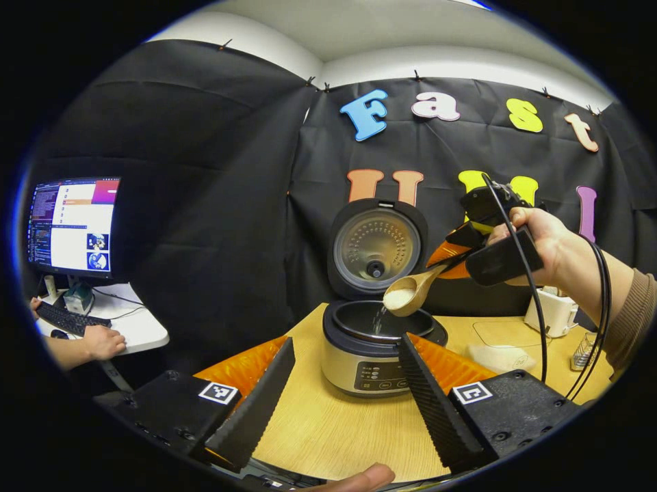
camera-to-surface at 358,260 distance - 0.464 m.
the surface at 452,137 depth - 0.659 m.
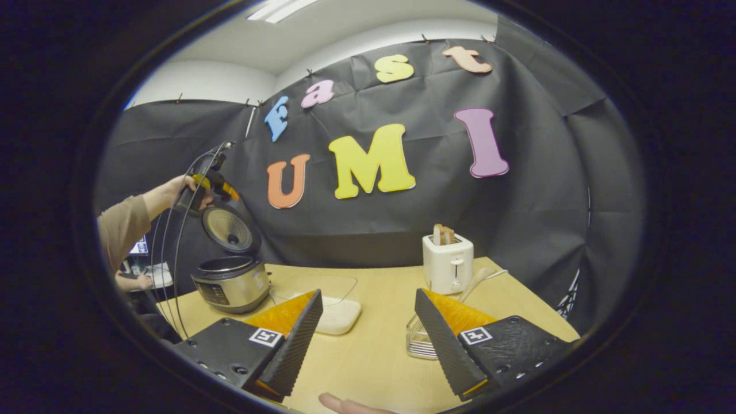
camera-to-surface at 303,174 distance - 0.860 m.
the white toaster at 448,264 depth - 0.439 m.
